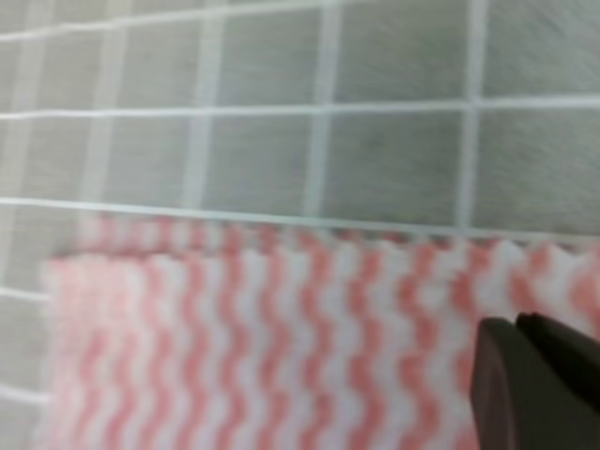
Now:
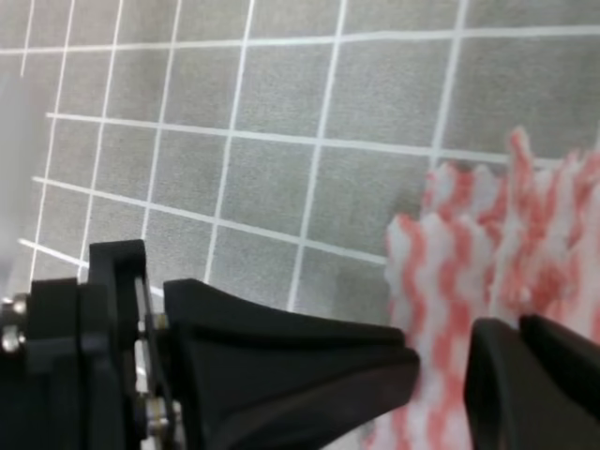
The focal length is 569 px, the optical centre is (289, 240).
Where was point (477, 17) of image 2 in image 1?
[121, 103]
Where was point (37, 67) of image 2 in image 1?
out of view
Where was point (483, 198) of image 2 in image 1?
[116, 240]
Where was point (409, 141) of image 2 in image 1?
[70, 197]
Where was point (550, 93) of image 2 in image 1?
[163, 160]
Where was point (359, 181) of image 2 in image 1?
[32, 232]
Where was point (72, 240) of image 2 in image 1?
out of view
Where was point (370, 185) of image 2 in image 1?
[40, 235]
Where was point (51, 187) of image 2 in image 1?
out of view
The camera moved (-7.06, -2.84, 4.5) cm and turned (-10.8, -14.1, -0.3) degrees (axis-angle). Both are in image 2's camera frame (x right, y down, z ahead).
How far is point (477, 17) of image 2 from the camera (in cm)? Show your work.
Same point in image 1: (121, 103)
Lens distortion: small
Without the rotation = (121, 103) rotated by (10.8, 14.1, 0.3) degrees = (261, -10)
Parallax in x = 261 - 477 = -216 px
Pixels from centre = 261 - 289 = -28 px
Depth = (focal length · move right - pixels from centre · move ahead) / parallax = (569 · (-7.06) - (-28) · 4.5) / (-216) = (-4017.14 - (-126)) / (-216) = -3891.14 / (-216) = 18.0 cm
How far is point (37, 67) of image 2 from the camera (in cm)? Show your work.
Same point in image 1: out of view, so can't triangulate
Estimated depth ≈ 35.0 cm
